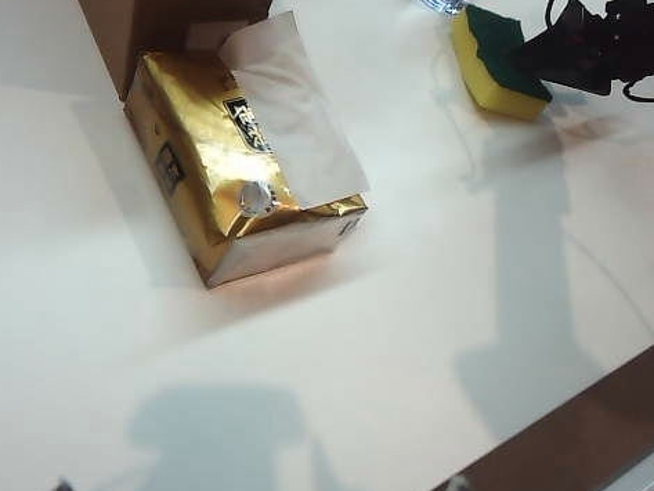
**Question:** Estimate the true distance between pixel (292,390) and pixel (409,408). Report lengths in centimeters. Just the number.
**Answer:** 8.0

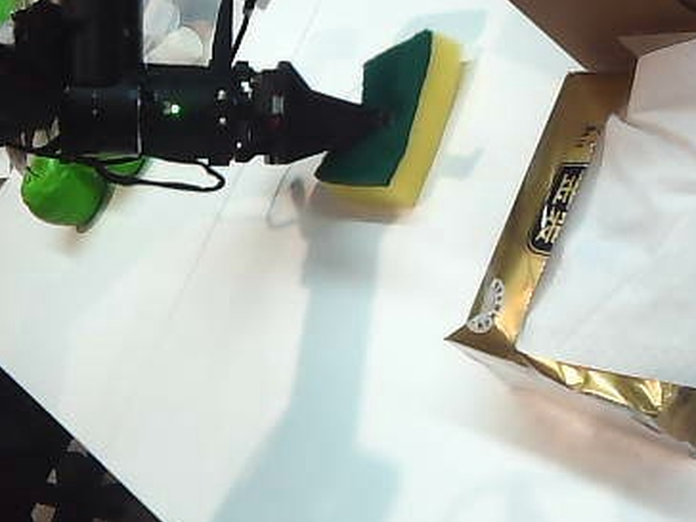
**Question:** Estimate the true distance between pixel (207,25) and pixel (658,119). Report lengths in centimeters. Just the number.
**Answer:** 61.2

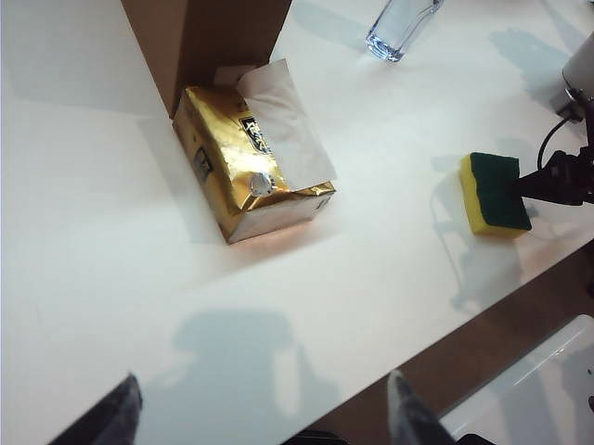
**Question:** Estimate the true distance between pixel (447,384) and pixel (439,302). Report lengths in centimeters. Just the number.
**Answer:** 8.1

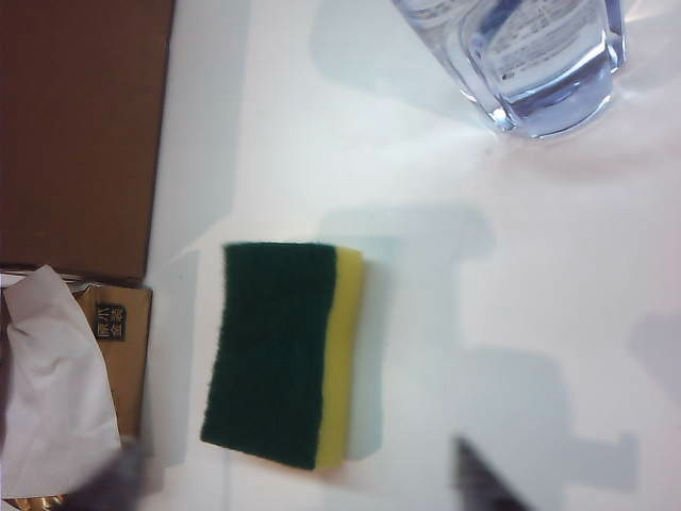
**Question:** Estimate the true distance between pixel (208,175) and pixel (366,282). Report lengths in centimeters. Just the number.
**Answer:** 14.5

